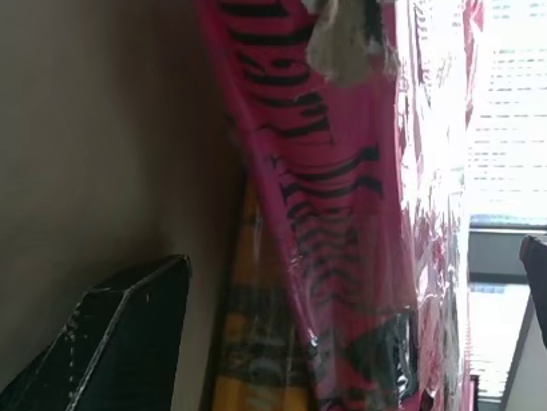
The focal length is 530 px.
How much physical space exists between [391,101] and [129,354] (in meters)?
0.05

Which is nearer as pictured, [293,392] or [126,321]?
[126,321]

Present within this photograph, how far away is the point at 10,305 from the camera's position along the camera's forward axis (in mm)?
72

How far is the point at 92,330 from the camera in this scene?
70 millimetres

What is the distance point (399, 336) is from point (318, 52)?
0.165 feet

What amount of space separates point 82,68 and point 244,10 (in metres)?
0.03

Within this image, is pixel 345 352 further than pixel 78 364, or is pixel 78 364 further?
pixel 345 352

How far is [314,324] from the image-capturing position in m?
0.09

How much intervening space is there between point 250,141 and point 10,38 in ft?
0.11

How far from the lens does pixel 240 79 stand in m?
0.07

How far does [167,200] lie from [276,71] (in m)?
0.05

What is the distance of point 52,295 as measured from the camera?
0.08m

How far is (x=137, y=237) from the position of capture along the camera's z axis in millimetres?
98

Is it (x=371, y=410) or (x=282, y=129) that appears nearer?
(x=282, y=129)

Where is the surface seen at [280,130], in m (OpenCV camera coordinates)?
(0.001, -0.010, 0.071)

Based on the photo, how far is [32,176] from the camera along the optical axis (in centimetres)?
7.8

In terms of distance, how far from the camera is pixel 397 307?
8.5 cm

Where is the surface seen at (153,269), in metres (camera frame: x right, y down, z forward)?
(-0.019, 0.010, 0.084)

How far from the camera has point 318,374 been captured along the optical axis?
3.76 inches

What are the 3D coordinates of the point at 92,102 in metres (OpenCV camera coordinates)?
(-0.028, -0.016, 0.086)
